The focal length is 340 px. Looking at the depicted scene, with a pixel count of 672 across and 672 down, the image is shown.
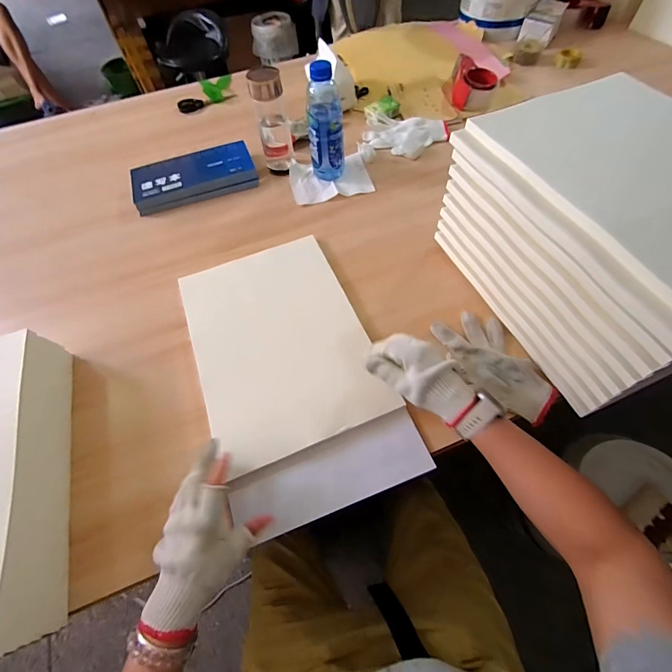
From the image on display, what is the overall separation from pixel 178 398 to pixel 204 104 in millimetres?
863

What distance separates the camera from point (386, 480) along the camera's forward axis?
1.437 feet

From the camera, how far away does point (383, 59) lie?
3.178ft

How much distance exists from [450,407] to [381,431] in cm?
10.7

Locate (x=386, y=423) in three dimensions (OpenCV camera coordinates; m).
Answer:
(0.068, 0.117, 0.465)

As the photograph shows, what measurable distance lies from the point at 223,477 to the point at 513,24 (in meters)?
1.409

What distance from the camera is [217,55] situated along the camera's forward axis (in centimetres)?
168.0

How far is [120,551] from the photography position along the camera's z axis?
422 millimetres

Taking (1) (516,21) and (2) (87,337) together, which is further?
(1) (516,21)

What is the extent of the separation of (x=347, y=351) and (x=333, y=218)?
0.313 meters

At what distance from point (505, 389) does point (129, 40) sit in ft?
8.506

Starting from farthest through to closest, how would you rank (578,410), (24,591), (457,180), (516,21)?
1. (516,21)
2. (457,180)
3. (578,410)
4. (24,591)

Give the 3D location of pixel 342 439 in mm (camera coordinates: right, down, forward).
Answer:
(9, 138, 459)

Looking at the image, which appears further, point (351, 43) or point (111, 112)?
point (351, 43)

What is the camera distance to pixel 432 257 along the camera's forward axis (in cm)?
61.3

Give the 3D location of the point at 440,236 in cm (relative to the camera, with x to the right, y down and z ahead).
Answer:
(18.9, -18.0, 62.0)

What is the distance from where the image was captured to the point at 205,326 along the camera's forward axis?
22.05 inches

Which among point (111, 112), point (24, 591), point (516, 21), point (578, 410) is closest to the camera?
point (24, 591)

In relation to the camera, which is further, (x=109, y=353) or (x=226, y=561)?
(x=109, y=353)

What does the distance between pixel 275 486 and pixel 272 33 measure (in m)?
2.618

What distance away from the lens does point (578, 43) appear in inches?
41.44

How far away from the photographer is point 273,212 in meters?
0.723

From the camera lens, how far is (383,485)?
1.432 ft
